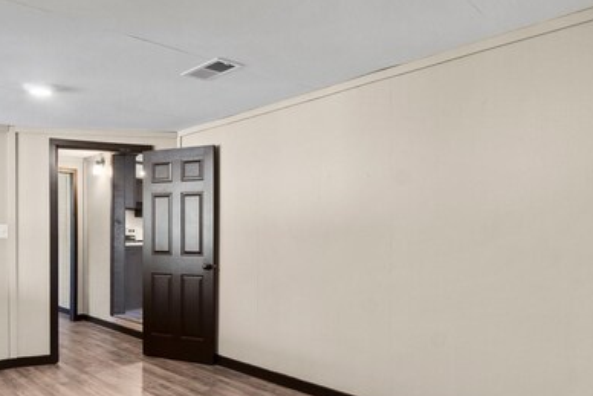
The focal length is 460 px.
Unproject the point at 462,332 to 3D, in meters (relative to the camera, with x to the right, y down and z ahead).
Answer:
(1.03, 0.85, 2.92)

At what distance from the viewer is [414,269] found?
3181 mm

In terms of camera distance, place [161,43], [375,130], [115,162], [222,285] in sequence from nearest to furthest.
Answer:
1. [161,43]
2. [375,130]
3. [222,285]
4. [115,162]

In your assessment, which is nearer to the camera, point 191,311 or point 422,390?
point 422,390

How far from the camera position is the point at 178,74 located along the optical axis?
3.28 m

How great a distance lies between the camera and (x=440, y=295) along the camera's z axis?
304 centimetres

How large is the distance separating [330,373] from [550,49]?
260 centimetres

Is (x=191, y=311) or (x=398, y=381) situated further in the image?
(x=191, y=311)

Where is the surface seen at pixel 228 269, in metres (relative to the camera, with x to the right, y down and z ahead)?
(-0.69, 0.73, 4.56)

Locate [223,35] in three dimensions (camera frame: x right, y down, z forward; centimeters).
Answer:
(-42, -90, 269)

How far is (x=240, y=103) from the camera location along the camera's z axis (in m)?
4.13

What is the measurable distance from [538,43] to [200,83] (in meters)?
2.17

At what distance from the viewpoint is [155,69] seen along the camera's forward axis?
3174 mm

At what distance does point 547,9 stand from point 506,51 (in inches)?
13.3

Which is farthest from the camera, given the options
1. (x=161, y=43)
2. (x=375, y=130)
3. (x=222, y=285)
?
(x=222, y=285)

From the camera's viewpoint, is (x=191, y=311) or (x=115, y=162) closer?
(x=191, y=311)

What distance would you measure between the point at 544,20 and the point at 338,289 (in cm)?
214

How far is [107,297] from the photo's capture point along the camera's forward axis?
6304 millimetres

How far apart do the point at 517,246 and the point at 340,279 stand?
1308 millimetres

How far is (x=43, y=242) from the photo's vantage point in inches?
183

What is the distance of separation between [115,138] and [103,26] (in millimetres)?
2733

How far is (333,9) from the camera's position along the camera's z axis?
2443 millimetres

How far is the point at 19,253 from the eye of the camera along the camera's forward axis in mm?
4497
